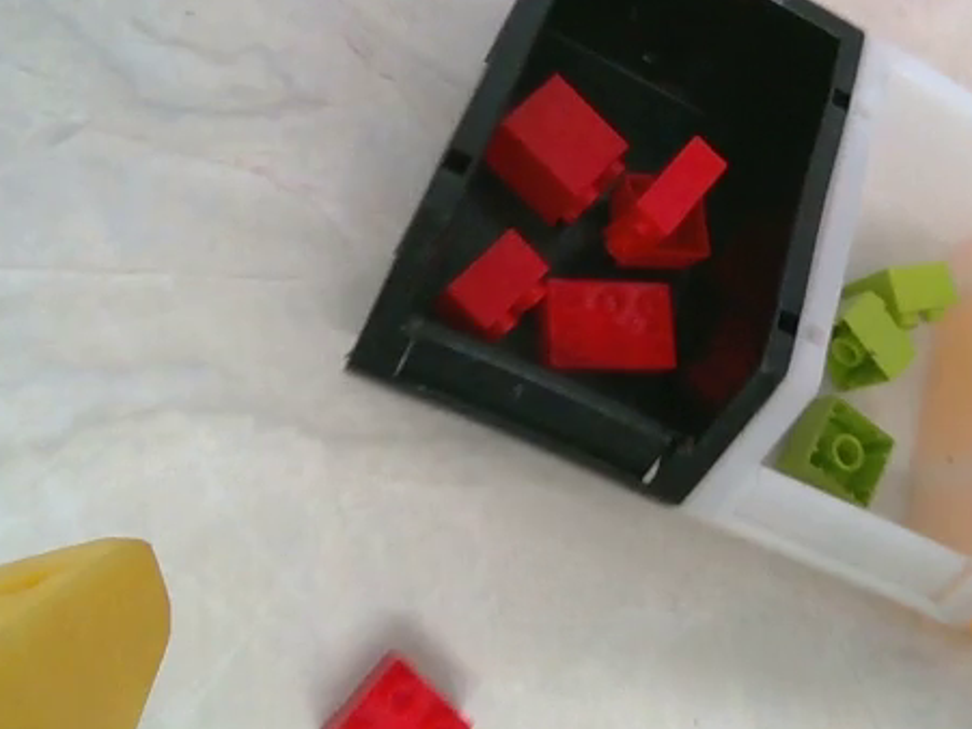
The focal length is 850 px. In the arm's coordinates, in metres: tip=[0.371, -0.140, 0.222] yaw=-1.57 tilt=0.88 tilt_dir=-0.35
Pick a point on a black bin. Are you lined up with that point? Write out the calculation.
Black bin: at (518, 408)
Where the gripper would land, going straight down: (337, 580)
Offset right in the picture ≈ 0.046 m
Offset up in the picture ≈ 0.052 m
Picture right, in the arm's axes = (cos(yaw), sin(yaw)) = (cos(-1.57), sin(-1.57)) = (0.001, -1.000)
Picture up, in the arm's axes = (-sin(yaw), cos(yaw)) = (1.000, 0.001)
Move = offset right · picture right + offset up · picture up = 0.046 · (0.001, -1.000) + 0.052 · (1.000, 0.001) = (0.052, -0.046) m
New position = tip + move = (0.371, -0.140) + (0.052, -0.046) = (0.423, -0.186) m
Distance to move = √(0.052² + (-0.046)²) = 0.069 m
Lined up (within 0.02 m)? 0.069 ≥ 0.02, so no
